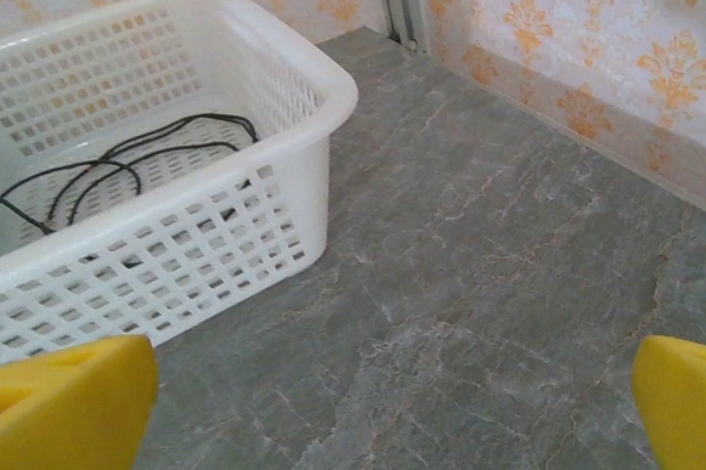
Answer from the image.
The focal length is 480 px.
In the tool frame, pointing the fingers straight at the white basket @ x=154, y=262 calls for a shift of 0.098 meters left and 0.042 meters down.
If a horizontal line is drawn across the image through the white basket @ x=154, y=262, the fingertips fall below it.
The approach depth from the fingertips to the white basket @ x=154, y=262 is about 0.090 meters.
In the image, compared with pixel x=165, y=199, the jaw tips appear lower.
